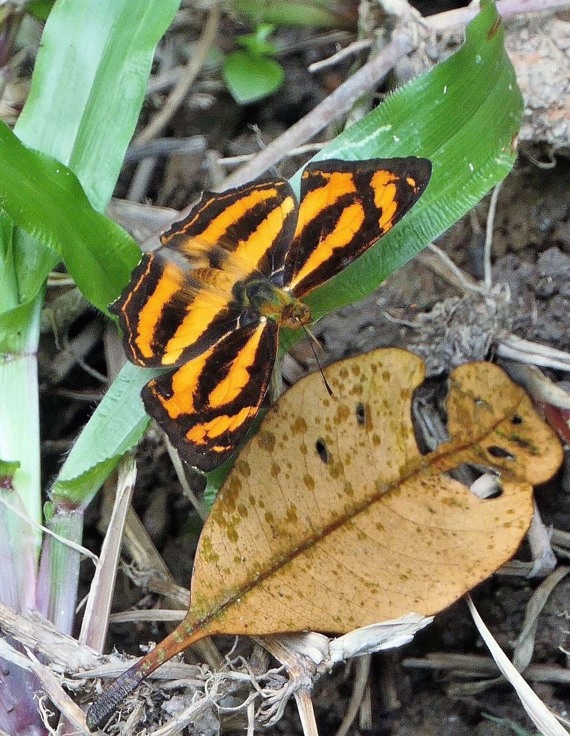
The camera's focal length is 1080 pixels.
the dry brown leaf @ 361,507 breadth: 33 millimeters
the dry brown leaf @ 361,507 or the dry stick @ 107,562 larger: the dry brown leaf
